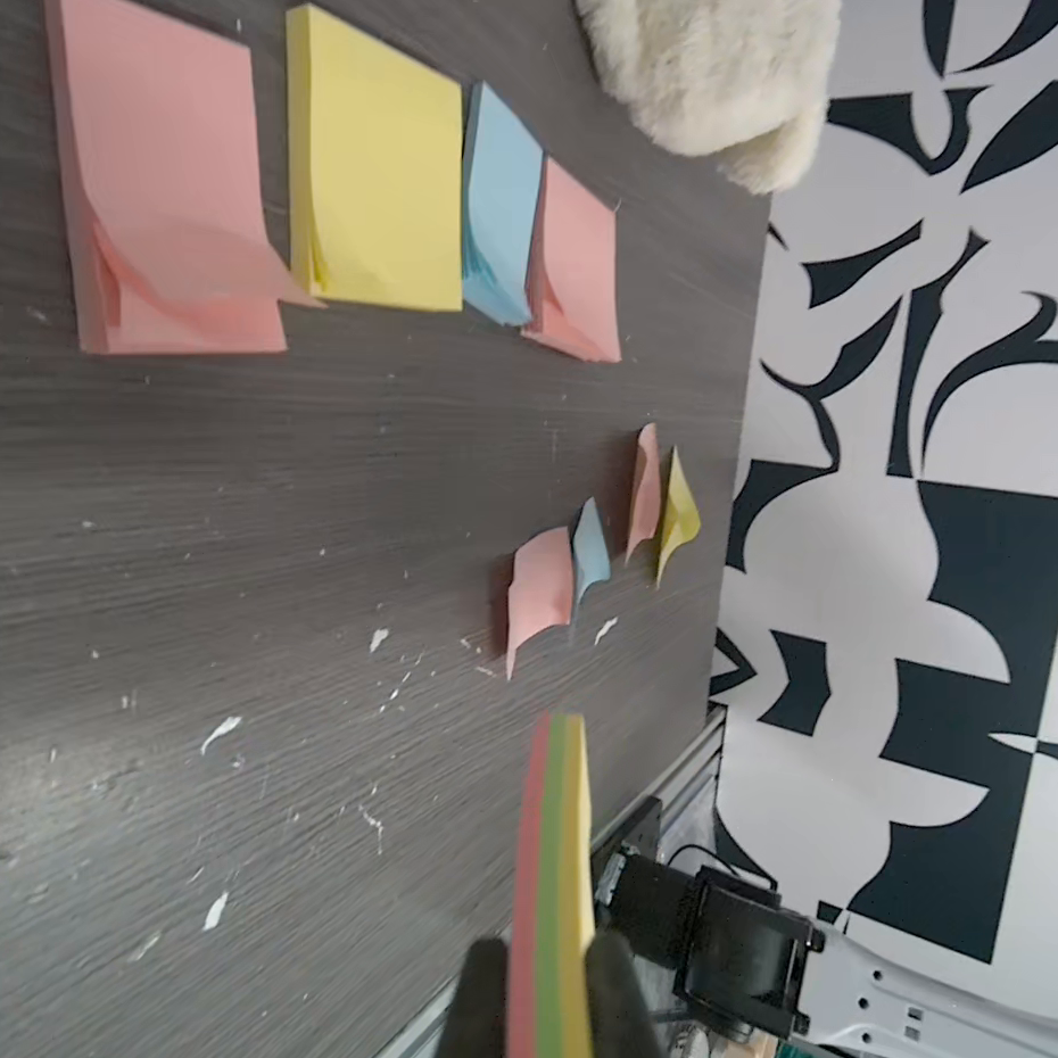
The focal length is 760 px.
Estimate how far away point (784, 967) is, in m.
0.486
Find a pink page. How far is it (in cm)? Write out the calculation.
Location: (182, 279)
Edge pixels: (62, 174), (258, 153)
Apparent size = √((258 − 62)² + (174 − 153)²) = 197 px
Physical size ≈ 5.2 cm
Depth = focal length × physical size / apparent size = 760 × 5.2 / 197 = 20.1 cm
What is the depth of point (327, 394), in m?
0.263
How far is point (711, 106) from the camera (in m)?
0.362
